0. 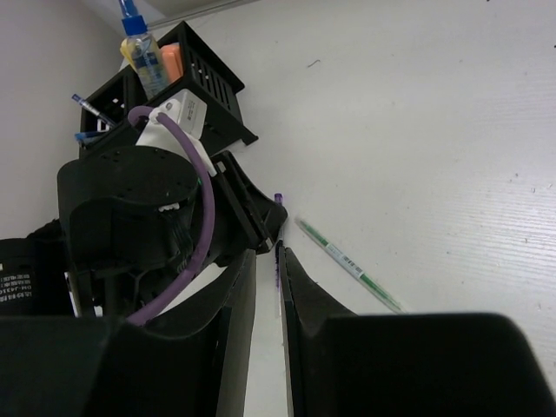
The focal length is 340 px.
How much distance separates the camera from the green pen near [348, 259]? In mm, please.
345
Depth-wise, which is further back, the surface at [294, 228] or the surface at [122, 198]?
surface at [294, 228]
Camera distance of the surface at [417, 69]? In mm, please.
379
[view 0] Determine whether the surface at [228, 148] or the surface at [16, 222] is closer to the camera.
surface at [228, 148]
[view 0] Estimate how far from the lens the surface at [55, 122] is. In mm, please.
691
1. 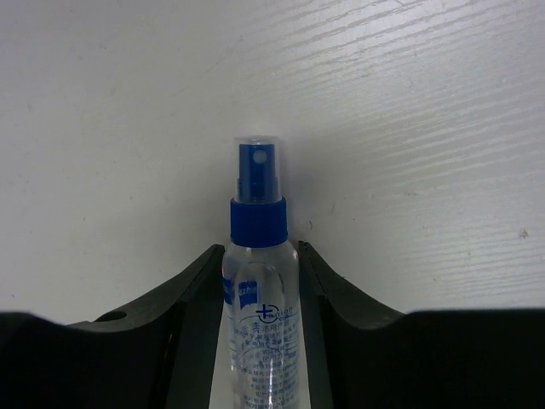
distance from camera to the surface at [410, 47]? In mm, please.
124
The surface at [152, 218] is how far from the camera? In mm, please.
163
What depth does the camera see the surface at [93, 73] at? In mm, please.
148
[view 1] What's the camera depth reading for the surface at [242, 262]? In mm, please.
130
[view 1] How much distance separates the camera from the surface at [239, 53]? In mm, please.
135
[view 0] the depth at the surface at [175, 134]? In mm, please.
221
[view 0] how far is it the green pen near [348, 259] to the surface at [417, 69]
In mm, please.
225
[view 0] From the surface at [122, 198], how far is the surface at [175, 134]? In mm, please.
71
